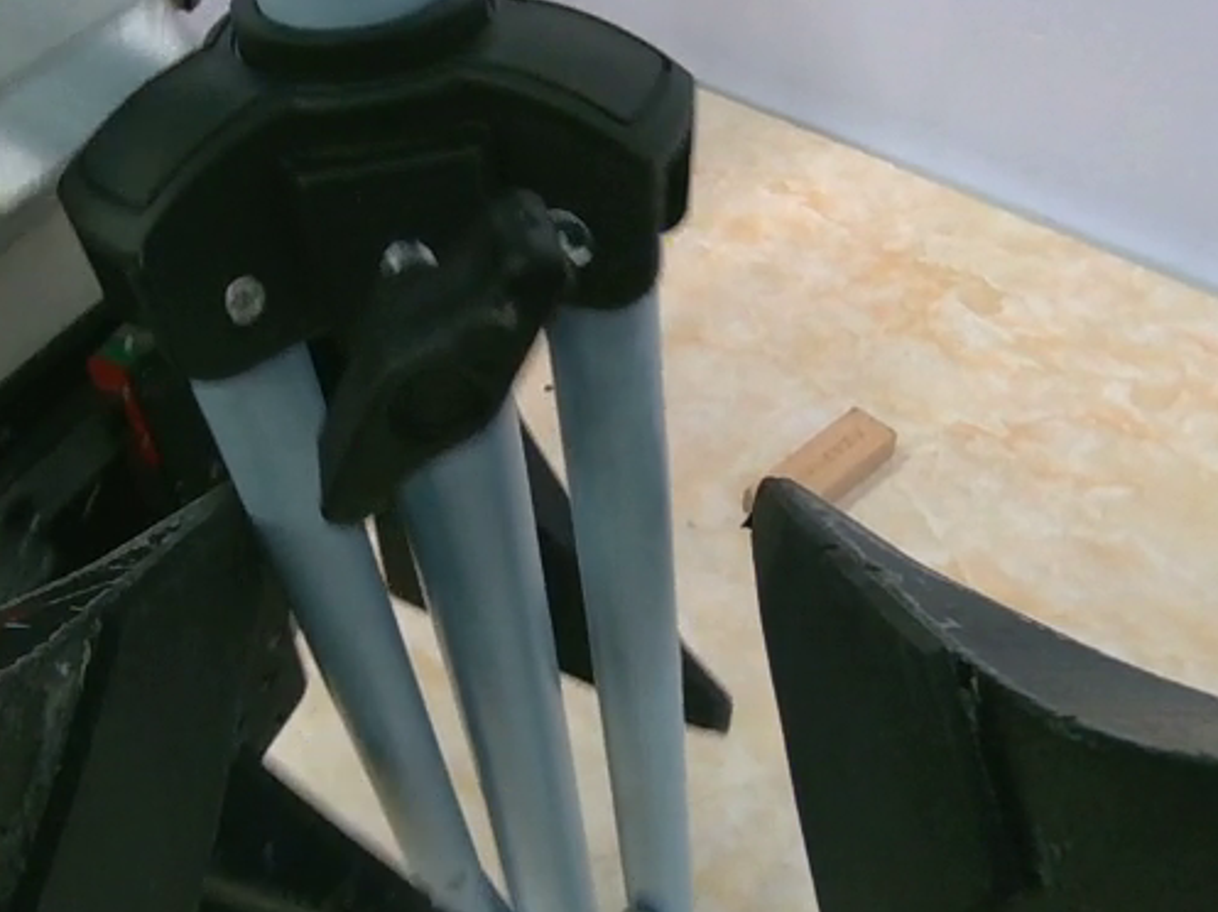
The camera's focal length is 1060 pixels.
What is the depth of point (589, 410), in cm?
12.5
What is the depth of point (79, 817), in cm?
8.6
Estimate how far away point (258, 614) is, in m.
0.143
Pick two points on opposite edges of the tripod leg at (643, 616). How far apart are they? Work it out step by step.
Actual size ~ 1.3 cm
Endpoints: (589, 620), (677, 614)
Size in the image = sqrt((677 - 589)**2 + (620 - 614)**2) = 88 px
